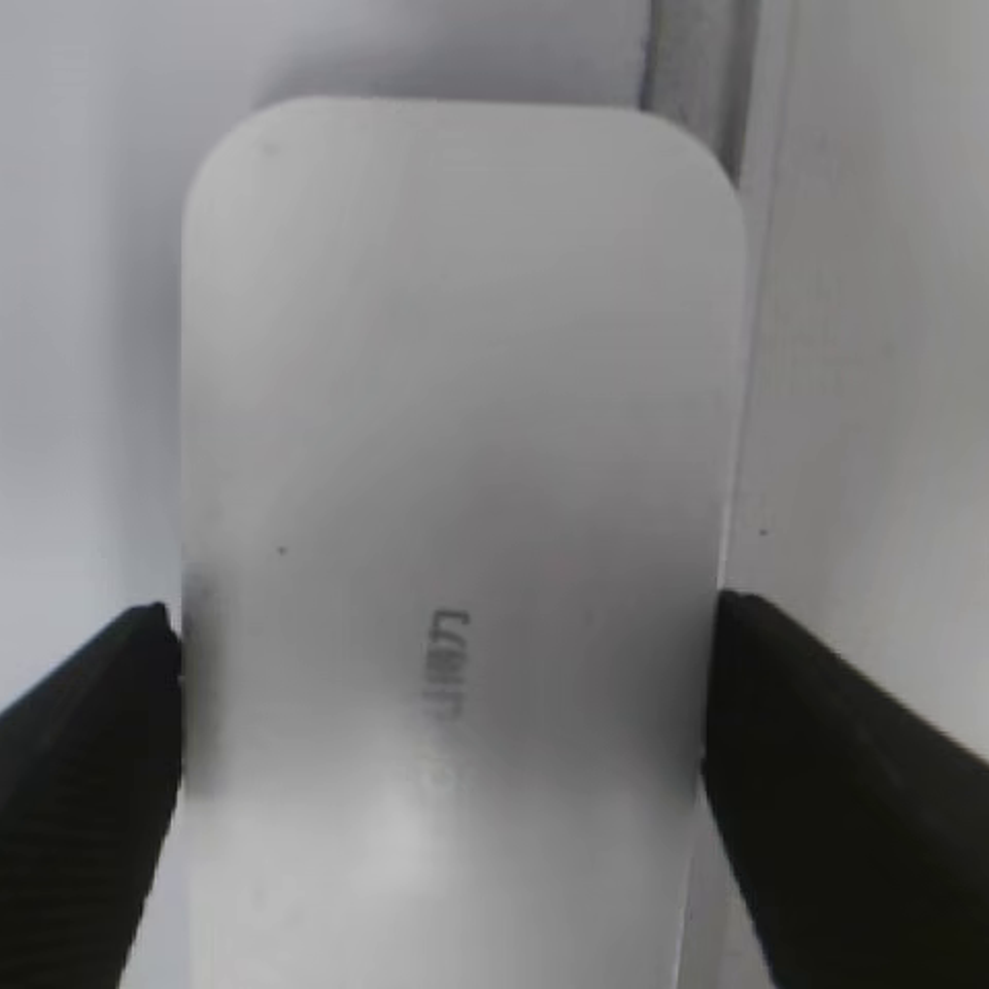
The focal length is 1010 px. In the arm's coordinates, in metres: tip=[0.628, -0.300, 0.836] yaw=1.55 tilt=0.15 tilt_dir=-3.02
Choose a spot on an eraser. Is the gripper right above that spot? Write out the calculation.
Eraser: at (456, 536)
Going straight down, the gripper lands at: (440, 669)
Gap right in the image ≈ 0.002 m
Gap up in the image ≈ 0.020 m
Image right, in the arm's axes = (cos(yaw), sin(yaw)) = (cos(1.55), sin(1.55)) = (0.021, 1.000)
Image up, in the arm's axes = (-sin(yaw), cos(yaw)) = (-1.000, 0.021)
Move = gap right × image right + gap up × image up = 0.002 × (0.021, 1.000) + 0.020 × (-1.000, 0.021) = (-0.020, 0.002) m
New position = tip + move = (0.628, -0.300) + (-0.020, 0.002) = (0.608, -0.298) m
Distance to move = √((-0.020)² + 0.002²) = 0.02010 m
Lined up (within 0.02 m)? 0.02010 ≥ 0.02, so no
